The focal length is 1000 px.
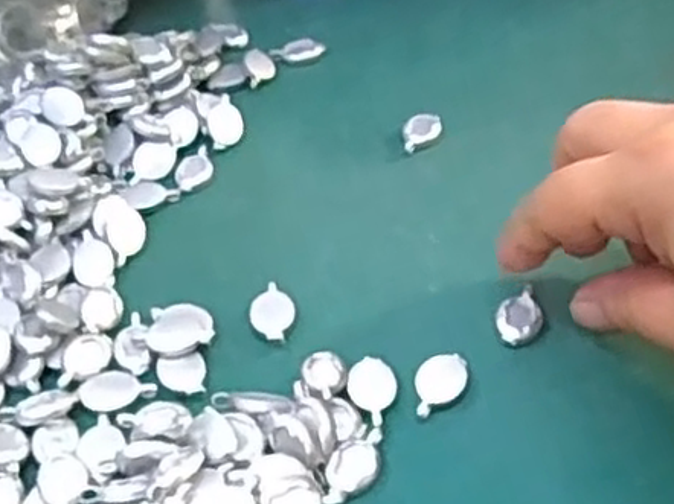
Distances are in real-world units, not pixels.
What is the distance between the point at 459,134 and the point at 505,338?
0.10m

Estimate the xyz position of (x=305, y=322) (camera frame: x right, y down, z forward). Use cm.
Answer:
(-1.0, 2.2, 31.9)

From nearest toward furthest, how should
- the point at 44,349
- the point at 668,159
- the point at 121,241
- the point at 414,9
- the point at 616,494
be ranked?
the point at 668,159 → the point at 616,494 → the point at 44,349 → the point at 121,241 → the point at 414,9

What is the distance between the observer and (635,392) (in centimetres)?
29.4

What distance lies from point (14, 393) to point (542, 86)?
0.23 m

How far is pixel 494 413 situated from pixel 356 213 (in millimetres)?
97

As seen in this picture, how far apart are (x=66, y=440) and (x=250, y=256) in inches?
3.57

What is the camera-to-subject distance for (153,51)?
0.39 meters

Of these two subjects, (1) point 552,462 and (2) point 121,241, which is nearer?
(1) point 552,462

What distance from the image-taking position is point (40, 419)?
11.61 inches

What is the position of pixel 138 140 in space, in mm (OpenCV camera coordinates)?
(-75, -42, 373)

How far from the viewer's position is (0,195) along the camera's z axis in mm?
349

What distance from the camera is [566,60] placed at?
0.41m

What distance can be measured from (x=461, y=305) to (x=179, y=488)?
108mm

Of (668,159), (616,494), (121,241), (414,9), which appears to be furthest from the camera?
(414,9)

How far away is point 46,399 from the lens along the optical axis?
30.0 cm

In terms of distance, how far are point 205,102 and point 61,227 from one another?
0.266 feet

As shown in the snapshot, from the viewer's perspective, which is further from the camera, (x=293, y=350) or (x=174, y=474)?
(x=293, y=350)

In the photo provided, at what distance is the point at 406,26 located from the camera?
0.44 metres

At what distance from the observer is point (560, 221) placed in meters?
0.27

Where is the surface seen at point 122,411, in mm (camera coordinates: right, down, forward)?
(-64, 47, 297)

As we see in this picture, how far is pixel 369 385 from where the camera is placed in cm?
29.8

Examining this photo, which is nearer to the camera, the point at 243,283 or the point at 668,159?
the point at 668,159
